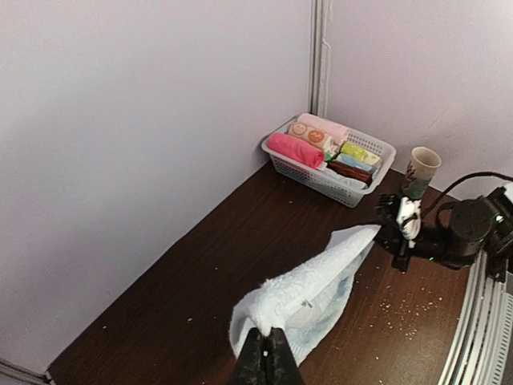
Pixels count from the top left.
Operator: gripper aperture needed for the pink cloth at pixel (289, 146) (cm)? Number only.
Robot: 5.8
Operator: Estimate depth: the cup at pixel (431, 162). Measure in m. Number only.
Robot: 0.692
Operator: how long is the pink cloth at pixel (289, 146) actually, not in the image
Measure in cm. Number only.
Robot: 16.3
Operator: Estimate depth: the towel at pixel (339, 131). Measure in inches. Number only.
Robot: 31.2
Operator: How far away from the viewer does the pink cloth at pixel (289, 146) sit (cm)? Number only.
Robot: 73.0
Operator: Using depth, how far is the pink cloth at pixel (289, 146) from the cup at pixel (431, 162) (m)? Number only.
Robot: 0.432
